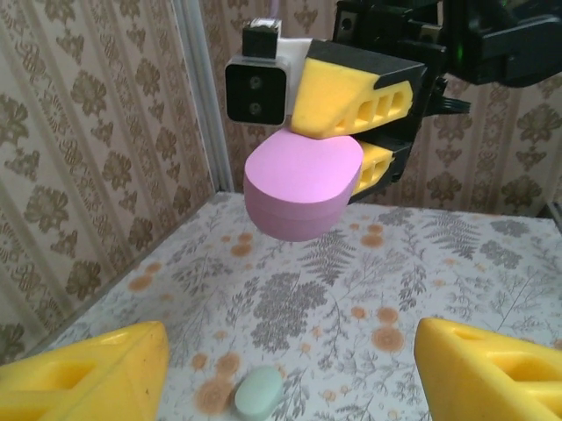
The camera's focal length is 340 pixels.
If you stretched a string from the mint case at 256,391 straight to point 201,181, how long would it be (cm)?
Roughly 58.8 centimetres in a straight line.
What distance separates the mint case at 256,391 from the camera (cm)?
The depth is 36.2 centimetres.
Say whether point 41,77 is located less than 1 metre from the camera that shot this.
yes
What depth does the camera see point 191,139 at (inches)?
31.6 inches from the camera.
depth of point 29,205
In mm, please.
Its depth is about 478 millimetres.
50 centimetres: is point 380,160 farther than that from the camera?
no
